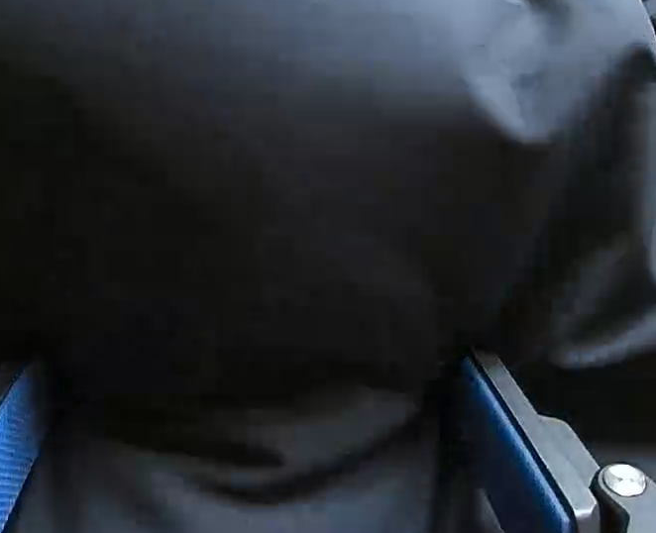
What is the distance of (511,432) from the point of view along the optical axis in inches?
3.61

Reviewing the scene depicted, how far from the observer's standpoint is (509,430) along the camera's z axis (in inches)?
3.63

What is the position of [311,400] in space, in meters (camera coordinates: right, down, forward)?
(-0.003, 0.024, 0.108)

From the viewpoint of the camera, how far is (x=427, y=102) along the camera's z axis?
0.272 ft

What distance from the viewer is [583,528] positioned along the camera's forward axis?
0.071 m

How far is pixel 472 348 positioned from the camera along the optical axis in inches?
4.40

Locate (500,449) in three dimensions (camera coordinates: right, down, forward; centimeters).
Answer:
(2.9, 3.0, 9.4)

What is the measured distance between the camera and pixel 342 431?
10.7 cm

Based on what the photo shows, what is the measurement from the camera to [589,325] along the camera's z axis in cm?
10.6

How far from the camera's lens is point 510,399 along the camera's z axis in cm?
9.9

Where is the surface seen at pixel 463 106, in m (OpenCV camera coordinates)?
(0.020, -0.022, 0.084)

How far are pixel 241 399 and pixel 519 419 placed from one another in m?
0.048

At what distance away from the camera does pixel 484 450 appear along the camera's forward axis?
0.330 ft
